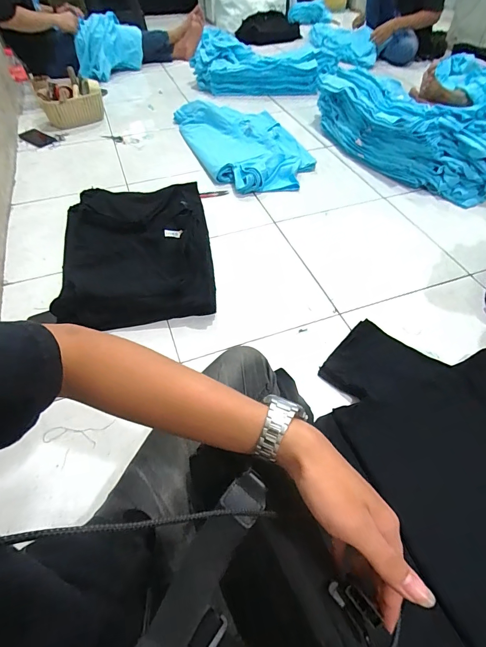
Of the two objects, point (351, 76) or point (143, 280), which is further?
point (351, 76)

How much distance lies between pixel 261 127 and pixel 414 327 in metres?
1.012

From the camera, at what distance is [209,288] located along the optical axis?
833 millimetres

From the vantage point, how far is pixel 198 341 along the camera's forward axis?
815 millimetres

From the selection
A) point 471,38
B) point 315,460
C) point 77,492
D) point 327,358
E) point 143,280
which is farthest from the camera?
point 471,38

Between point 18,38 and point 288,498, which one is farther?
point 18,38

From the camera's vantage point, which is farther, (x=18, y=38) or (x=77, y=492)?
(x=18, y=38)

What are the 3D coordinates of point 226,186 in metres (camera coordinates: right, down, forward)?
(-0.055, -0.466, 1.178)

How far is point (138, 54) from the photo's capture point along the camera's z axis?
6.288 ft

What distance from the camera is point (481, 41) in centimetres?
198.2

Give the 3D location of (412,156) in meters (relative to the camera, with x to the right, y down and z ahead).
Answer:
(0.548, -0.541, 1.122)

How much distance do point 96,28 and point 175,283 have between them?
164.1 cm

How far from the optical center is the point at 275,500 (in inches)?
14.29

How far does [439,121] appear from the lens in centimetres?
105.5

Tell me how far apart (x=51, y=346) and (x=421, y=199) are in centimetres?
117.8

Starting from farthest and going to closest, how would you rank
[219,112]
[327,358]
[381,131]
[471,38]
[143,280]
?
[471,38] → [219,112] → [381,131] → [143,280] → [327,358]

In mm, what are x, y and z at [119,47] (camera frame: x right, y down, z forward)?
(-654, -1458, 1839)

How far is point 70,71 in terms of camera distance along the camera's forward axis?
56.89 inches

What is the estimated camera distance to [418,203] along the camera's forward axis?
3.622 feet

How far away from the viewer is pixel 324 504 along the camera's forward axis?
273mm

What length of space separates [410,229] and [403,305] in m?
0.307

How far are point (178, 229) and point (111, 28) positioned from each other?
1.465m

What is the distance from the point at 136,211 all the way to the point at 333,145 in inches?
32.26
